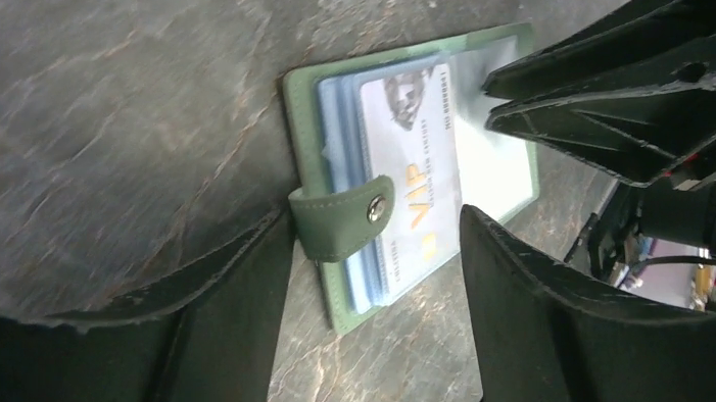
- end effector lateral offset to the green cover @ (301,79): Left 24 mm.
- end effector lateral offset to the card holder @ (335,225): Left 12 mm.
